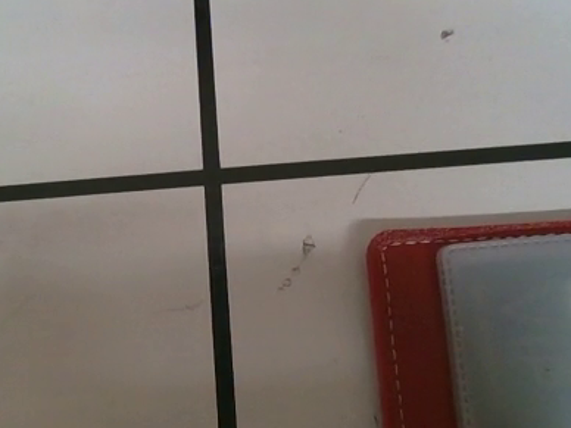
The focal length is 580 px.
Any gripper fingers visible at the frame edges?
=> No, none visible.
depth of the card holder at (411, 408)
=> 0.118 m
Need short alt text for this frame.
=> A red stitched case with a clear plastic pocket lies on white tiles with dark grout lines.
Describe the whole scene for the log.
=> The camera looks down at off-white tiles with dark grout lines crossing left of center. A few small chips and scuffs mark the tiles. A red item with pale stitching and a translucent sleeve is partly in view at the lower right.
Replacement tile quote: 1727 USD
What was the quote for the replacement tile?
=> The quote was 1727 USD.
